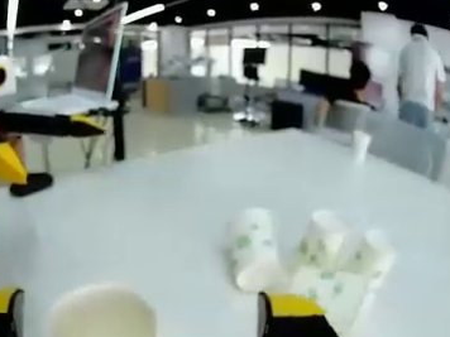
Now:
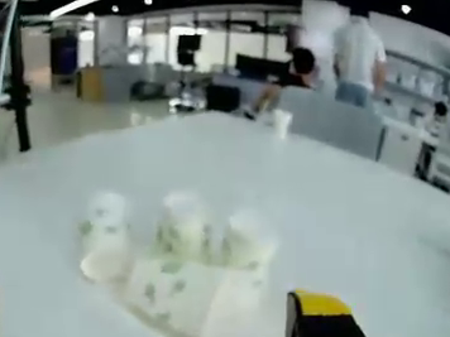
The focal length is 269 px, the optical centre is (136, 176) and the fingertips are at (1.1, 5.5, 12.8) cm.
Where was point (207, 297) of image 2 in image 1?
[358, 299]
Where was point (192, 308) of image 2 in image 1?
[347, 309]
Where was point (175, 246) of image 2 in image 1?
[319, 258]
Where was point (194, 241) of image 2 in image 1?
[336, 253]
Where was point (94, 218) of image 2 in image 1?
[250, 232]
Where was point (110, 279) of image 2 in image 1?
[257, 288]
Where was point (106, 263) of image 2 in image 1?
[263, 273]
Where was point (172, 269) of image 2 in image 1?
[329, 276]
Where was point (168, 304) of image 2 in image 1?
[329, 306]
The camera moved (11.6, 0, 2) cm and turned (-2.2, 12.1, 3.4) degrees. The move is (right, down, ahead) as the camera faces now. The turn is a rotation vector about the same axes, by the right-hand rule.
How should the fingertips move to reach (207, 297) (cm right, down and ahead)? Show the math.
Same point in image 1: (358, 299)
Lens distortion: too large to triangulate
Depth by eye ≈ 18.6 cm
Right of the camera ≈ 5.4 cm
Down from the camera ≈ 9.3 cm
From the fingertips = (right, down, depth) - fingertips = (5.4, 9.3, 18.6) - (1.1, 5.5, 12.8) = (4.3, 3.8, 5.8) cm
Between the fingers? no
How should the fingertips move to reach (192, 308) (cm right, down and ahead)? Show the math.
Same point in image 1: (347, 309)
Lens distortion: too large to triangulate
Depth by eye ≈ 18.8 cm
Right of the camera ≈ 4.3 cm
Down from the camera ≈ 10.3 cm
From the fingertips = (right, down, depth) - fingertips = (4.3, 10.3, 18.8) - (1.1, 5.5, 12.8) = (3.2, 4.8, 6.0) cm
Between the fingers? no
